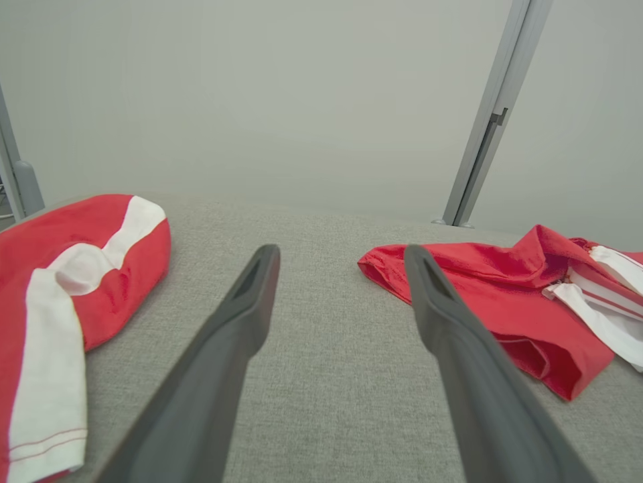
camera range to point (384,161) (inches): 27
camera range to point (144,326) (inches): 10
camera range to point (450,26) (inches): 22
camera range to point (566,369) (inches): 8
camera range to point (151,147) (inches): 29
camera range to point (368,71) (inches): 24
